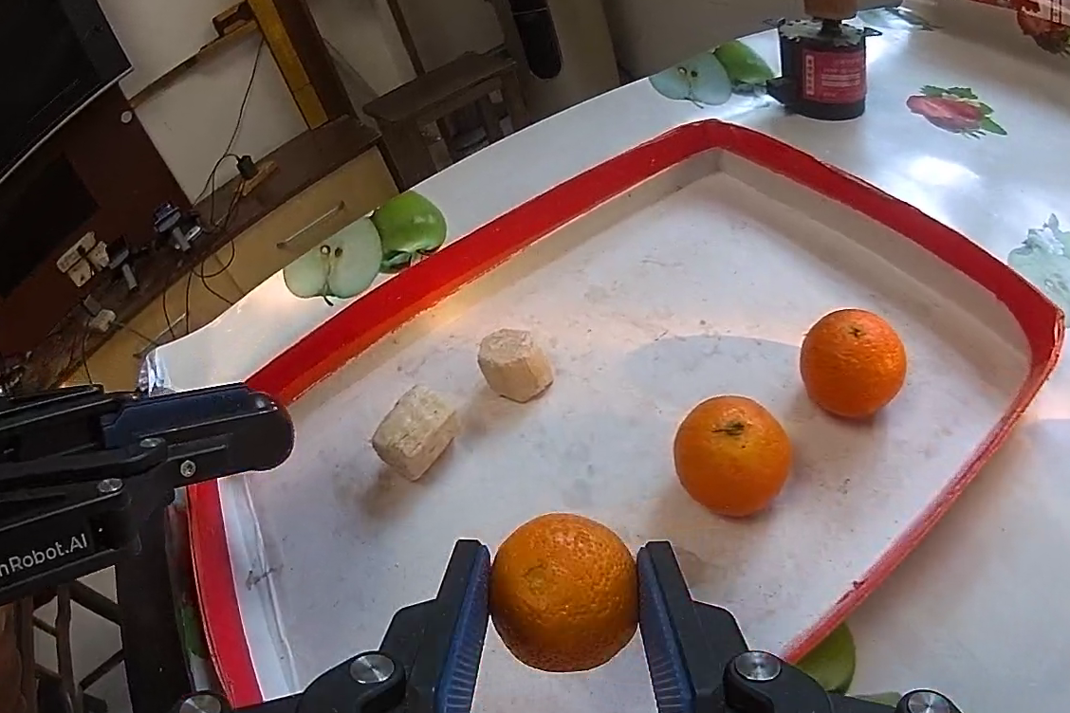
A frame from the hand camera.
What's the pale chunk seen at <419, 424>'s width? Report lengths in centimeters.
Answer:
3.0 cm
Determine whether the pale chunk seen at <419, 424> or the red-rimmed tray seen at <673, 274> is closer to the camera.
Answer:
The pale chunk
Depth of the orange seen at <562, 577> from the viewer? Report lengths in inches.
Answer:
4.5 in
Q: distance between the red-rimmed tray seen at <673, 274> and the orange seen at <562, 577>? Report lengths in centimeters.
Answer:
16.8 cm
